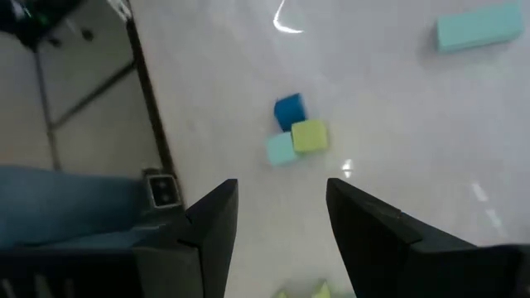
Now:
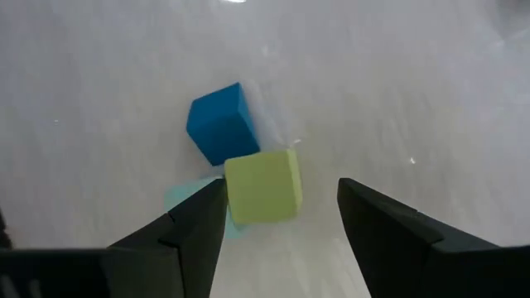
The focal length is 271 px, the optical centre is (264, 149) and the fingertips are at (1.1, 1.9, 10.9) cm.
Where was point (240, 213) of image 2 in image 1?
[298, 146]
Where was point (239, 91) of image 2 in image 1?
[298, 97]
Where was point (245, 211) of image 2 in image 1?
[302, 143]
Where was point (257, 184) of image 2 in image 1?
[307, 131]
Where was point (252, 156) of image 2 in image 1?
[304, 122]
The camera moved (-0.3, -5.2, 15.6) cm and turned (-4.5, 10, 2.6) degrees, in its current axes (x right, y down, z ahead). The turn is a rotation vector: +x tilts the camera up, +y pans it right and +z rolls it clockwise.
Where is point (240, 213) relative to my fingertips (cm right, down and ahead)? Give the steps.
In image 1: (298, 146)
Lens distortion: small
With the camera's turn undone = (298, 146) rotated by (4.5, -10, -2.6) degrees = (250, 124)
Disparity in y = 124 - 213 = -89 px
Pixels from centre = 124 - 149 = -25 px
Depth = (focal length · move down - pixels from centre · move ahead) / disparity = (271 · (-5.2) - (-25) · 15.6) / (-89) = (-1409.2 - (-390)) / (-89) = -1019.2 / (-89) = 11.5 cm
Right of the camera = (x - centre x) · depth / focal length = (240 - 264) · 11.5 / 271 = -1.0 cm
Down from the camera = (y - centre y) · depth / focal length = (213 - 149) · 11.5 / 271 = 2.7 cm
From the fingertips = (right, down, depth) - fingertips = (-1.0, 2.7, 11.5) - (1.1, 1.9, 10.9) = (-2.1, 0.8, 0.6) cm
Between the fingers? maybe
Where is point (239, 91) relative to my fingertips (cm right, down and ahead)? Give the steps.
In image 1: (298, 97)
Lens distortion: small
With the camera's turn undone = (298, 97) rotated by (4.5, -10, -2.6) degrees = (248, 74)
Disparity in y = 74 - 91 = -17 px
Pixels from centre = 74 - 149 = -75 px
Depth = (focal length · move down - pixels from centre · move ahead) / disparity = (271 · (-5.2) - (-75) · 15.6) / (-17) = (-1409.2 - (-1170)) / (-17) = -239.2 / (-17) = 14.1 cm
Right of the camera = (x - centre x) · depth / focal length = (239 - 264) · 14.1 / 271 = -1.3 cm
Down from the camera = (y - centre y) · depth / focal length = (91 - 149) · 14.1 / 271 = -3.0 cm
From the fingertips = (right, down, depth) - fingertips = (-1.3, -3.0, 14.1) - (1.1, 1.9, 10.9) = (-2.4, -4.9, 3.2) cm
Between the fingers? no
